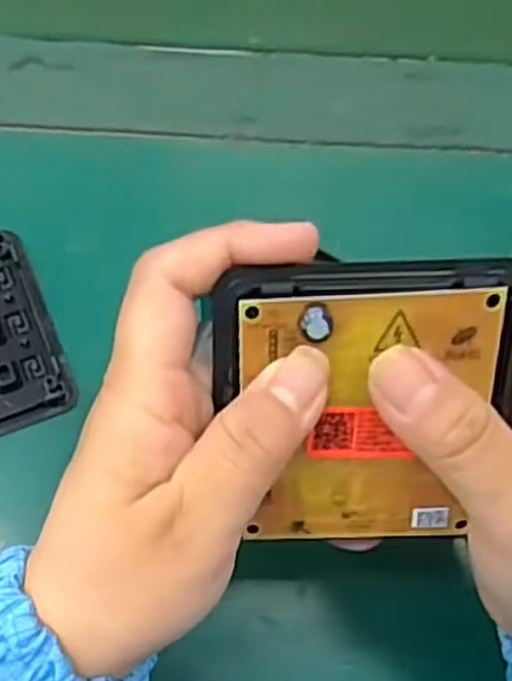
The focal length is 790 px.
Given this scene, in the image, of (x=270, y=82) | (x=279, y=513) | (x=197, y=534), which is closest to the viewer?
(x=197, y=534)

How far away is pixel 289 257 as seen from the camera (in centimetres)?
22.2

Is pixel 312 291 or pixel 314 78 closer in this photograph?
pixel 312 291

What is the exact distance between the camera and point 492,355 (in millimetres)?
221

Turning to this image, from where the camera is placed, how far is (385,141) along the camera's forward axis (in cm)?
38.2

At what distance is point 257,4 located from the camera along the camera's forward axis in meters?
0.398

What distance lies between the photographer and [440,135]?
0.384m

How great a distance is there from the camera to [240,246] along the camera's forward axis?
21.8 centimetres

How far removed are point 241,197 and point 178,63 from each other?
6.8 centimetres

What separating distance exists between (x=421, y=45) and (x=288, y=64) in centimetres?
6.0

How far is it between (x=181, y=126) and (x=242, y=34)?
0.053m

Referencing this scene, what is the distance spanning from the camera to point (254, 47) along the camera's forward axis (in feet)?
1.273

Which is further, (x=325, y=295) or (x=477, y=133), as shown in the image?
(x=477, y=133)

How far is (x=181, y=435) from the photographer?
0.208 m

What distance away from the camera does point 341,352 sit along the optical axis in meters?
0.219

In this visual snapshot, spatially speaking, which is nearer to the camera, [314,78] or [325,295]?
[325,295]

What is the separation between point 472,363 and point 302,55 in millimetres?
214

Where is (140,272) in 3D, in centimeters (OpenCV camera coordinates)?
(-3.1, -1.6, 21.5)

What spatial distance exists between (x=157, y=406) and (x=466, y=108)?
0.798 feet

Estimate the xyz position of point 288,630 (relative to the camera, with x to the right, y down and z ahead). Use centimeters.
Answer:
(1.4, 12.1, 31.6)

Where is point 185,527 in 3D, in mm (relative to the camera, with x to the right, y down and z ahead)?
(-18, 48, 197)

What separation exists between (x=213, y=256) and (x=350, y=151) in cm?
17.8

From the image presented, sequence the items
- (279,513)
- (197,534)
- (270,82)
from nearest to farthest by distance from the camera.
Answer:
1. (197,534)
2. (279,513)
3. (270,82)
